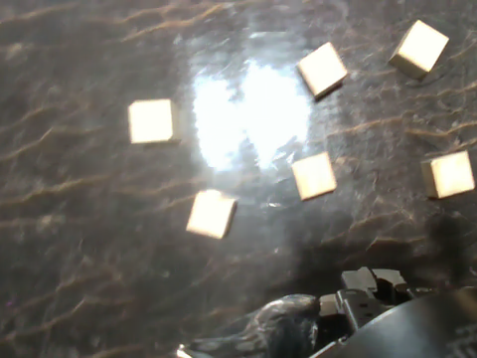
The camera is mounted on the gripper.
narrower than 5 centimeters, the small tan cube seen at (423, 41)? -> yep
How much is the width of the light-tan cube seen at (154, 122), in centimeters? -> My estimate is 3.8 centimeters.
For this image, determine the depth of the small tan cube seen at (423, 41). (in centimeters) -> Somewhere near 36.5 centimeters.
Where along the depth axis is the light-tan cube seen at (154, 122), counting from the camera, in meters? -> I'd say 0.361 meters.
